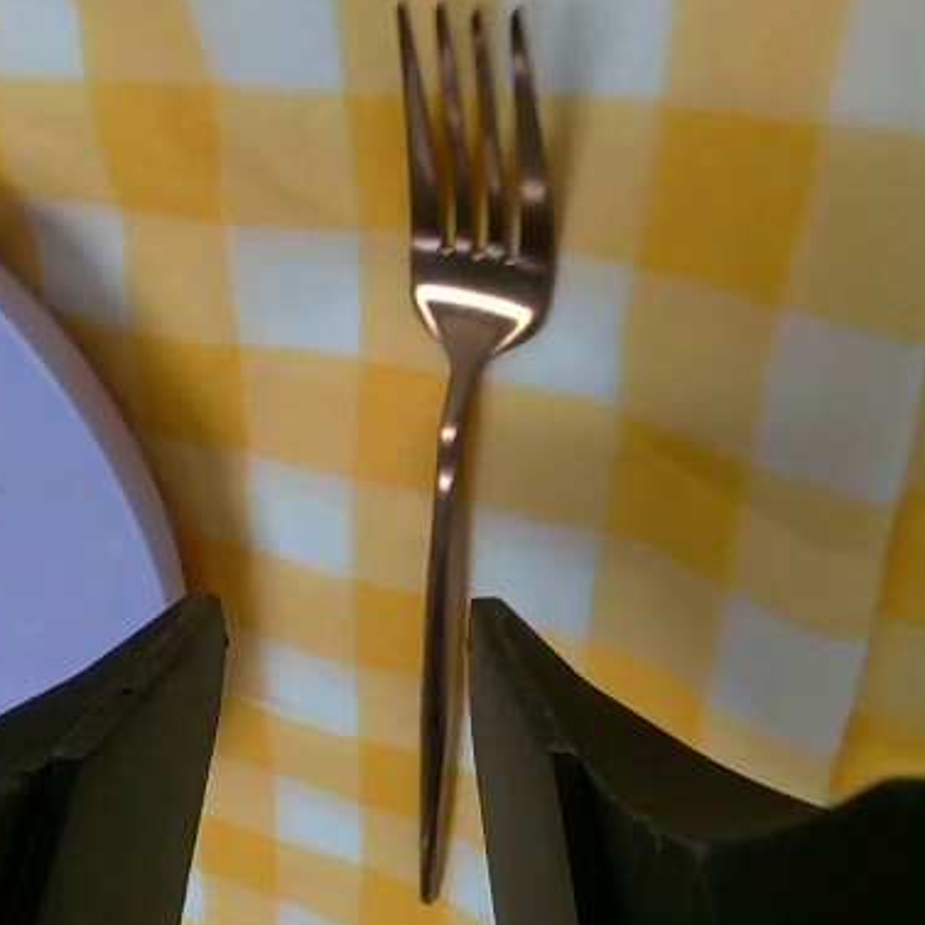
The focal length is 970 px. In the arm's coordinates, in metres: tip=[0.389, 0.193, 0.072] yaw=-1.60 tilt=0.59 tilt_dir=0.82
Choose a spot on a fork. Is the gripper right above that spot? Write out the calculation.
Fork: at (462, 307)
Where the gripper would land: (468, 480)
Error right in the picture ≈ -0.001 m
Error up in the picture ≈ 0.036 m
Picture right, in the arm's axes = (cos(yaw), sin(yaw)) = (cos(-1.60), sin(-1.60)) = (-0.029, -1.000)
Picture up, in the arm's axes = (-sin(yaw), cos(yaw)) = (1.000, -0.029)
Move = error right · picture right + error up · picture up = -0.001 · (-0.029, -1.000) + 0.036 · (1.000, -0.029) = (0.036, 0.000) m
Target = tip + move = (0.389, 0.193) + (0.036, 0.000) = (0.425, 0.193) m
Length of the move = √(0.036² + 0.000²) = 0.036 m
Lined up (within 0.02 m)? 0.036 ≥ 0.02, so no
